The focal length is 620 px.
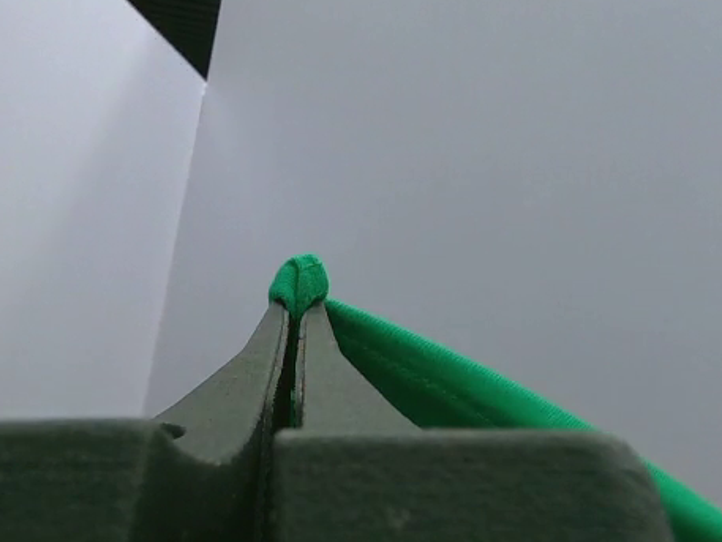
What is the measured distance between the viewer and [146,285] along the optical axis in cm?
88.4

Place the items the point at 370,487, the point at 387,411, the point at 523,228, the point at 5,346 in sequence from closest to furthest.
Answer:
the point at 370,487, the point at 387,411, the point at 5,346, the point at 523,228

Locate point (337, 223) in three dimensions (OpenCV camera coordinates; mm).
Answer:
(-36, -70, 902)

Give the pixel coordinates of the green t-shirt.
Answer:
(446,386)

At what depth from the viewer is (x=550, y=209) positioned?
2.950 feet

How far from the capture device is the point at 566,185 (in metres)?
0.899

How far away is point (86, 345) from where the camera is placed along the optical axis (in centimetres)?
73.6

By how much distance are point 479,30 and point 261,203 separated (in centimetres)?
41.0

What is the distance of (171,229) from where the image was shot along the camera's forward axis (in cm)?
92.9

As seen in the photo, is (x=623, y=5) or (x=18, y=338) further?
(x=623, y=5)

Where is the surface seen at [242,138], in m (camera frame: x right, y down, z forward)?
(-0.178, -0.199, 0.909)

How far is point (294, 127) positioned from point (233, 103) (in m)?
0.102

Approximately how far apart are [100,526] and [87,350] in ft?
2.570

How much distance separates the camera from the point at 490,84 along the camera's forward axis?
901 mm

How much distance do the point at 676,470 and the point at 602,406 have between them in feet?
0.444

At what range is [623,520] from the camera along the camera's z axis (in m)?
0.032

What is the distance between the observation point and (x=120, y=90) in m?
0.746

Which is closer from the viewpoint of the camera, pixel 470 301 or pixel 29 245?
pixel 29 245
